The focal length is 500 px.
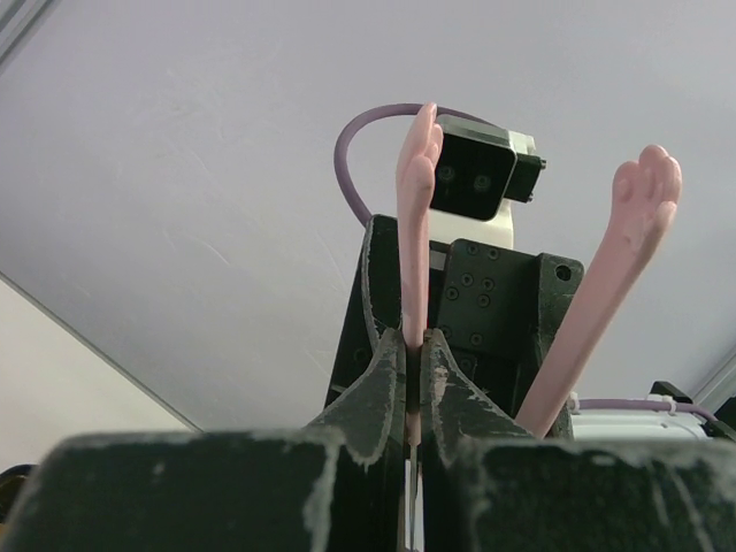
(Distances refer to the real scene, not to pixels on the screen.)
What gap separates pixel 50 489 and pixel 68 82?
31.12 inches

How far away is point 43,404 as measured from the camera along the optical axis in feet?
1.694

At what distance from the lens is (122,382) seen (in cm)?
62.6

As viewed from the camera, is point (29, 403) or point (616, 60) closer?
point (29, 403)

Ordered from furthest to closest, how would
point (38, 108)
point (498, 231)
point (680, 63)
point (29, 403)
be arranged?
point (38, 108), point (680, 63), point (29, 403), point (498, 231)

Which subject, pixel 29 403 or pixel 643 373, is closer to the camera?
pixel 29 403

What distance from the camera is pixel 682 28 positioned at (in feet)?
2.088

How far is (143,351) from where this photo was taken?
724mm

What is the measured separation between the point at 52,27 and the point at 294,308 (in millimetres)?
471

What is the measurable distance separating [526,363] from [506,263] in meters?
0.049

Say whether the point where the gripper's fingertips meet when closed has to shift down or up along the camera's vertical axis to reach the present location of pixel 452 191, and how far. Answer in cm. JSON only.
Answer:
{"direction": "up", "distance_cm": 6.1}

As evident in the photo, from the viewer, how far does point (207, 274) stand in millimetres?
708

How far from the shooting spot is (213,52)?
671 mm

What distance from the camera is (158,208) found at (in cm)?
70.0

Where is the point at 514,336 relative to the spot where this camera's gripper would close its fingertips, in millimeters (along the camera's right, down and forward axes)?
(52, 9, 73)

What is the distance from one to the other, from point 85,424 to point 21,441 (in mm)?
66

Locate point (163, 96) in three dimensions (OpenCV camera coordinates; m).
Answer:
(-0.265, -0.236, 0.681)

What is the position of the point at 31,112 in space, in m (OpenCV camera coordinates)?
(-0.432, -0.212, 0.692)

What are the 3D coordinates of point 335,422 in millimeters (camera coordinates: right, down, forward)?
(-5, 24, 83)

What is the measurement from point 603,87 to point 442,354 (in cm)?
67.6

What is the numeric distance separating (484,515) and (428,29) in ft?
2.349

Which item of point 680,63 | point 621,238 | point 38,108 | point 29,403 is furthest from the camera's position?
point 38,108

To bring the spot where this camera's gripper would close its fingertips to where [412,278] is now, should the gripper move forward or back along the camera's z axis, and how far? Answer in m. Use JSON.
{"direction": "back", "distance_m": 0.020}

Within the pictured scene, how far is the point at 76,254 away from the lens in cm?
71.2

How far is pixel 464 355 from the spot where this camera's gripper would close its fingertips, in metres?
0.080

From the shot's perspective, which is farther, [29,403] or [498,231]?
[29,403]

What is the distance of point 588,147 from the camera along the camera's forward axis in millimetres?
664
